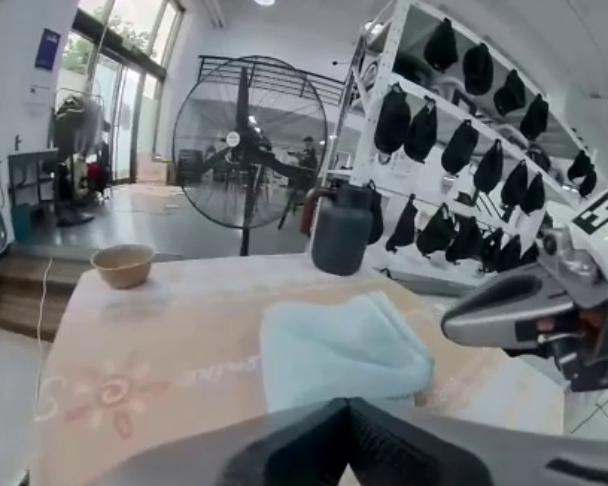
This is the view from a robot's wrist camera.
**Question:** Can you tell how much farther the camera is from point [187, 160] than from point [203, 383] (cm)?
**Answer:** 89.8

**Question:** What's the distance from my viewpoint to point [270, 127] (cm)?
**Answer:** 102.3

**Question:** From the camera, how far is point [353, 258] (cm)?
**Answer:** 55.7

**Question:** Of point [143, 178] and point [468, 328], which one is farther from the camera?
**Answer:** point [143, 178]

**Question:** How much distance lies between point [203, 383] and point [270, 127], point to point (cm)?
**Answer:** 105.7

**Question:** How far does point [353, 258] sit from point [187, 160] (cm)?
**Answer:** 102.1

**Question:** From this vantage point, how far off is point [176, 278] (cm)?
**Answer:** 42.6

